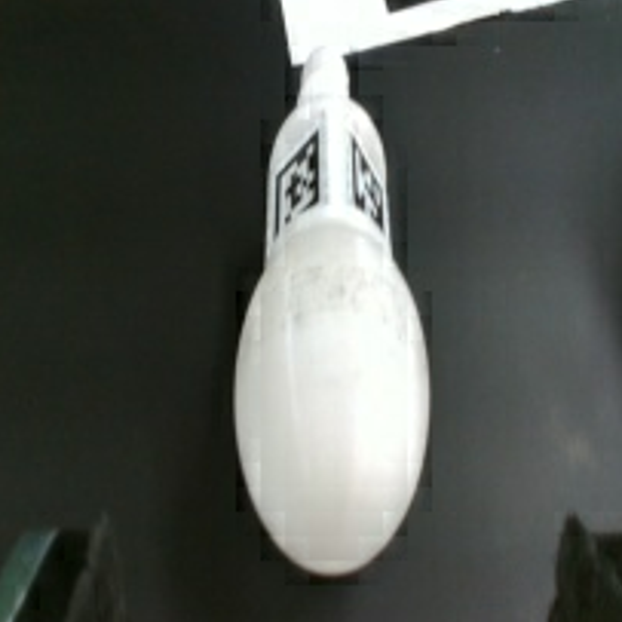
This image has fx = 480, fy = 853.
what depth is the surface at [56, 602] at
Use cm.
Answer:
7.0 cm.
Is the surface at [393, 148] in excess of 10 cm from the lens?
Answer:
Yep.
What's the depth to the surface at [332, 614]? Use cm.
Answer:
16.2 cm.
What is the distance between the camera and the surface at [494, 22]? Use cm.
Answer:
24.4 cm.
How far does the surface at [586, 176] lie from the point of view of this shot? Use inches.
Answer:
8.6 in.
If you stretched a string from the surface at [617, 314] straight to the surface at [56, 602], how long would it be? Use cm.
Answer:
21.0 cm.
